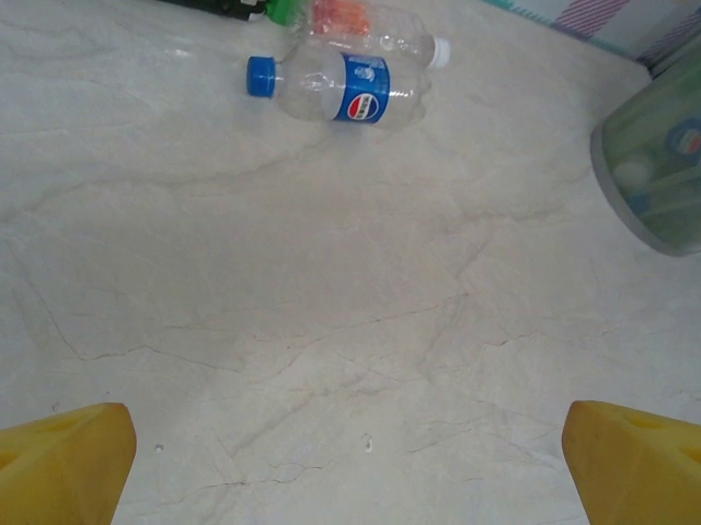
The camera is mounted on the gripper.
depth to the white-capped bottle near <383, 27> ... 40.6 cm
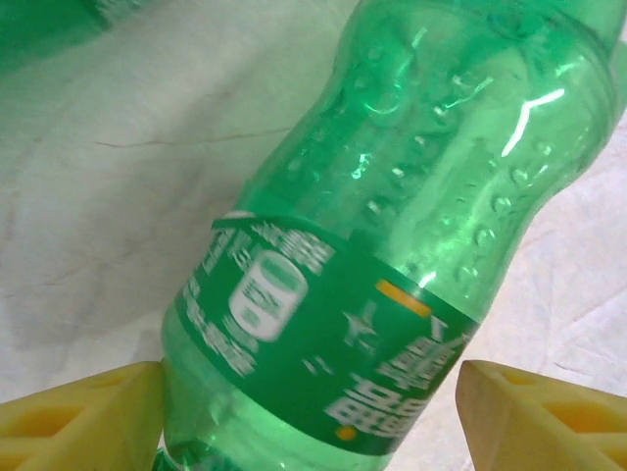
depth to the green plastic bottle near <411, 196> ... 6.7 cm
